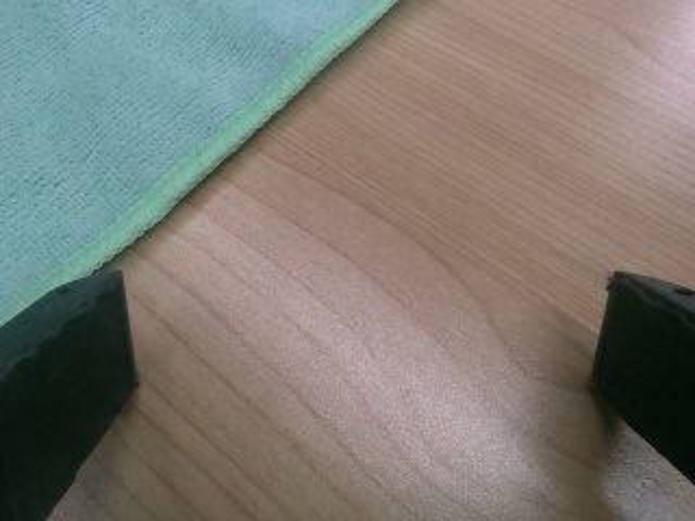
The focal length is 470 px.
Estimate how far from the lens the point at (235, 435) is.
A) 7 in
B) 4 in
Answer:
B) 4 in
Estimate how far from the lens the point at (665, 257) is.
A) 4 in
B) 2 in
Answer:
A) 4 in
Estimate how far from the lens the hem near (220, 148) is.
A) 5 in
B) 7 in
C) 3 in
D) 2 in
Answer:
A) 5 in
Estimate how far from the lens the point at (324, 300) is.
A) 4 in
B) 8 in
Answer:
A) 4 in
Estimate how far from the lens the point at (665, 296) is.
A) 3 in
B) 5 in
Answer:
A) 3 in
